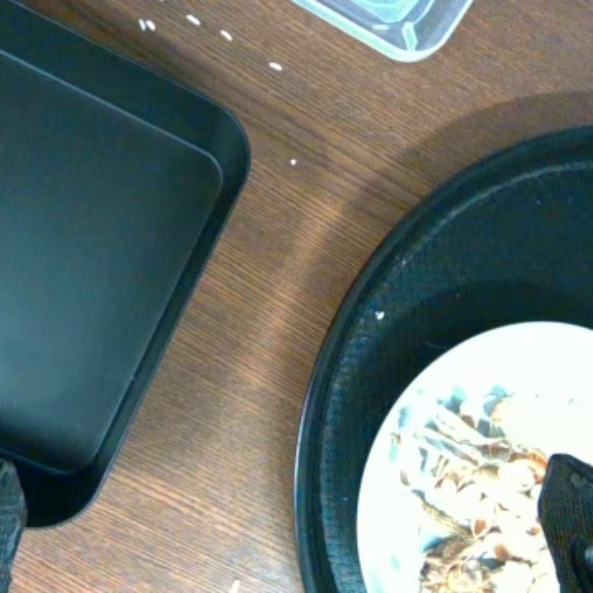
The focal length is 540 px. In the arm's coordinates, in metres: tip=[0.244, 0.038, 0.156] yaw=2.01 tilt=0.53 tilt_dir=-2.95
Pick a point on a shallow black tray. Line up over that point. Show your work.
Shallow black tray: pixel (0, 178)
Where the gripper would land: (233, 386)
Error right in the image ~ -0.109 m
Error up in the image ~ 0.097 m
Image right, in the arm's axes = (cos(yaw), sin(yaw)) = (cos(2.01), sin(2.01)) = (-0.425, 0.905)
Image up, in the arm's axes = (-sin(yaw), cos(yaw)) = (-0.905, -0.425)
Move = error right * image right + error up * image up = -0.109 * (-0.425, 0.905) + 0.097 * (-0.905, -0.425) = (-0.041, -0.140) m
New position = tip + move = (0.244, 0.038) + (-0.041, -0.140) = (0.203, -0.102) m
Distance to move = sqrt((-0.041)**2 + (-0.140)**2) = 0.146 m
Already lined up (within 0.02 m)? 0.146 >= 0.02, so no
